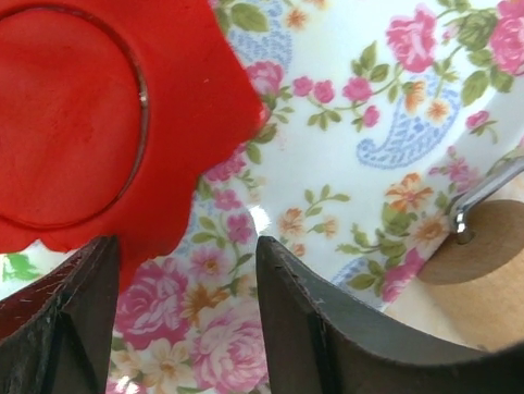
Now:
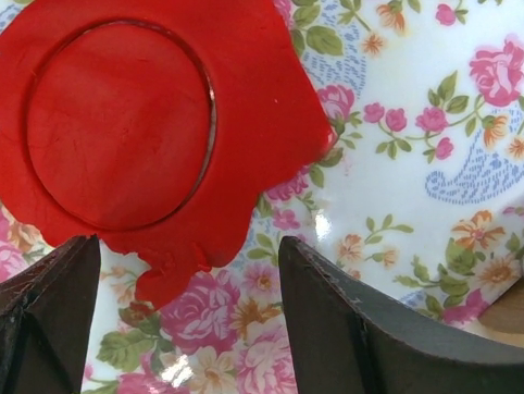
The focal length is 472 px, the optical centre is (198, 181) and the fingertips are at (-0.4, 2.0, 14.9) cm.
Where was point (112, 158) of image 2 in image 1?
[42, 152]
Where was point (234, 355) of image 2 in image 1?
[188, 344]
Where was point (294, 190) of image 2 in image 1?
[232, 169]
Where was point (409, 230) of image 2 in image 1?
[346, 198]
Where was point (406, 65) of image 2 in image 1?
[328, 38]
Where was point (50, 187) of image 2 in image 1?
out of view
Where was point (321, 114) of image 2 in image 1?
[251, 91]
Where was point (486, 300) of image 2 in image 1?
[422, 258]
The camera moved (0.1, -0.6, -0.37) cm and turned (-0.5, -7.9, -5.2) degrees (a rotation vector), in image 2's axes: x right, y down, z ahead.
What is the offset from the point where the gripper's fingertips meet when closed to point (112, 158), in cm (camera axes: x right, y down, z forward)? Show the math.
In image 1: (42, 152)
Lens distortion: small
Without the rotation = (42, 152) rotated by (0.5, 7.9, 5.2) degrees = (115, 138)
Shift in y = 138 - 158 = -20 px
Pixels from centre = 138 - 181 = -43 px
Depth = (focal length · move down - pixels from centre · move ahead) / shift = (472 · (-0.6) - (-43) · (-0.37)) / (-20) = (-283.2 - 15.91) / (-20) = -299.11 / (-20) = 15.0 cm
Right of the camera = (x - centre x) · depth / focal length = (112 - 198) · 15.0 / 472 = -2.7 cm
Down from the camera = (y - centre y) · depth / focal length = (158 - 181) · 15.0 / 472 = -0.7 cm
From the fingertips = (right, down, depth) - fingertips = (-2.7, -0.7, 15.0) - (-0.4, 2.0, 14.9) = (-2.3, -2.7, 0.1) cm
Between the fingers? no
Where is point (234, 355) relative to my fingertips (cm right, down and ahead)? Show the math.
In image 1: (188, 344)
Lens distortion: small
Without the rotation = (188, 344) rotated by (0.5, 7.9, 5.2) degrees = (239, 341)
Shift in y = 341 - 355 = -14 px
Pixels from centre = 341 - 181 = 160 px
Depth = (focal length · move down - pixels from centre · move ahead) / shift = (472 · (-0.6) - 160 · (-0.37)) / (-14) = (-283.2 - (-59.2)) / (-14) = -224 / (-14) = 16.0 cm
Right of the camera = (x - centre x) · depth / focal length = (234 - 198) · 16.0 / 472 = 1.2 cm
Down from the camera = (y - centre y) · depth / focal length = (355 - 181) · 16.0 / 472 = 5.9 cm
From the fingertips = (right, down, depth) - fingertips = (1.2, 5.9, 16.0) - (-0.4, 2.0, 14.9) = (1.6, 3.9, 1.1) cm
Between the fingers? no
